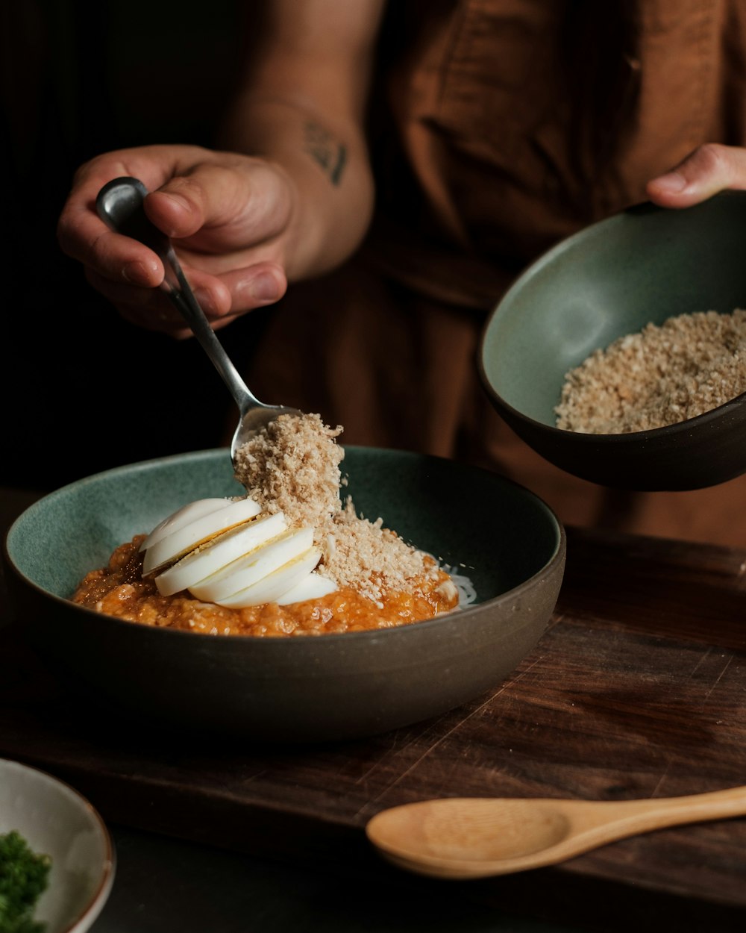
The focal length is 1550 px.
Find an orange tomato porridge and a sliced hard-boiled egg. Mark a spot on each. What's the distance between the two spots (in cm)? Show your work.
Orange tomato porridge: at (256, 619), depth ≈ 58.0 cm
Sliced hard-boiled egg: at (219, 553), depth ≈ 58.3 cm
Difference in the image plane ≈ 2.8 cm
Depth difference = 58.3 - 58.0 = 0.3 cm
Total distance = √(difference in the image plane² + depth difference²) = √(2.8² + 0.3²) = 2.8 cm
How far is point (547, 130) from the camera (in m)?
0.837
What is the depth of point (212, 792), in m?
0.536
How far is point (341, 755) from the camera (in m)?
0.561
